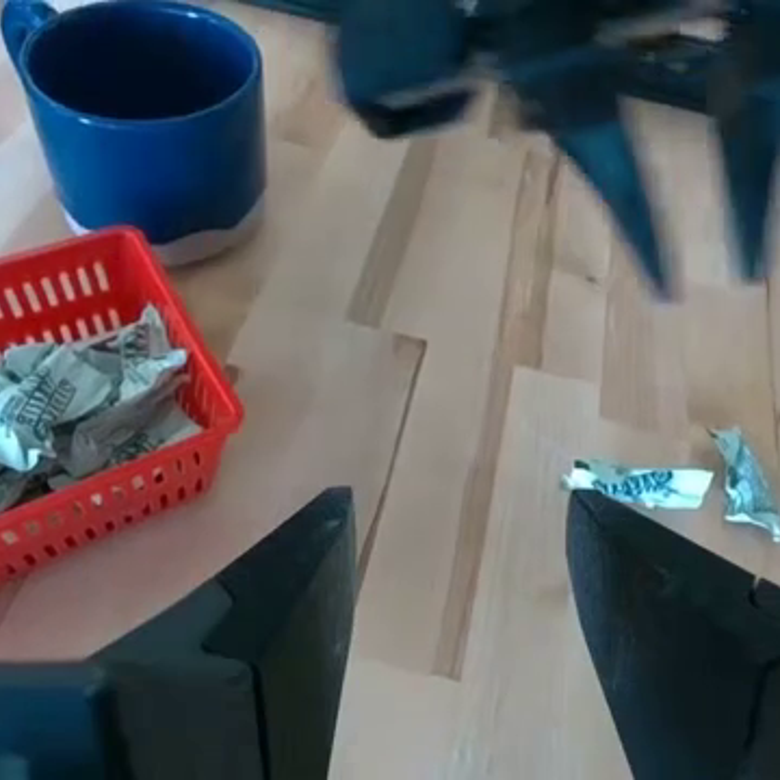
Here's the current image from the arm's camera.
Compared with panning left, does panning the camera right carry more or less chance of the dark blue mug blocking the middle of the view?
less

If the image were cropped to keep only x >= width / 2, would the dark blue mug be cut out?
yes

